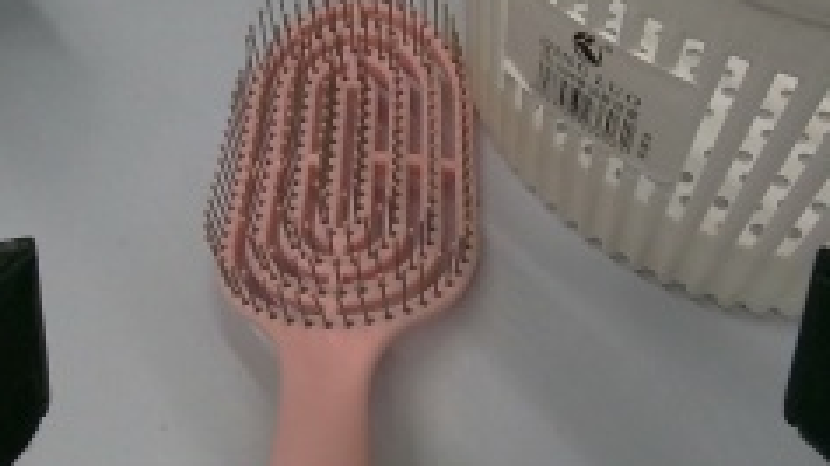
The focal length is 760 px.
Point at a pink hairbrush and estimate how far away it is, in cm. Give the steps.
Position in the image: (341, 233)
Endpoints: (232, 298), (463, 286)
Size in pixels = √((463 − 232)² + (298 − 286)²) = 231 px
Real size ≈ 5.8 cm
Depth = focal length × real size / size in pixels = 760 × 5.8 / 231 = 19.1 cm
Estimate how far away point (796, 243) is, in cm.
16.1
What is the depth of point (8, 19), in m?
0.29
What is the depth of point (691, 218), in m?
0.17
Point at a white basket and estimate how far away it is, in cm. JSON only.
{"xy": [775, 5], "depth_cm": 11.9}
